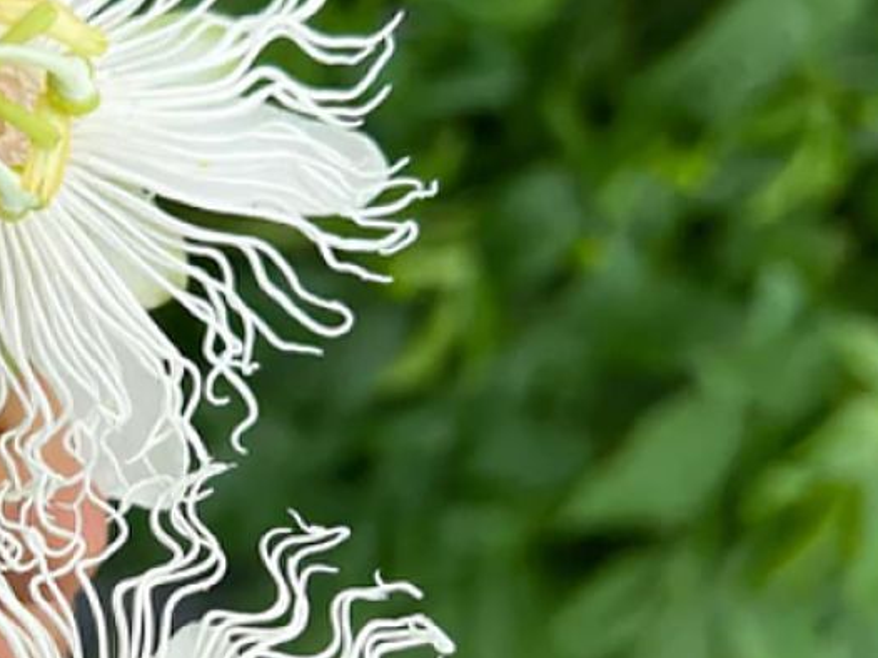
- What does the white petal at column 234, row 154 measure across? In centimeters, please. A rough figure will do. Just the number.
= 1
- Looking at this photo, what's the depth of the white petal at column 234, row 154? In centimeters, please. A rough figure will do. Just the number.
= 23
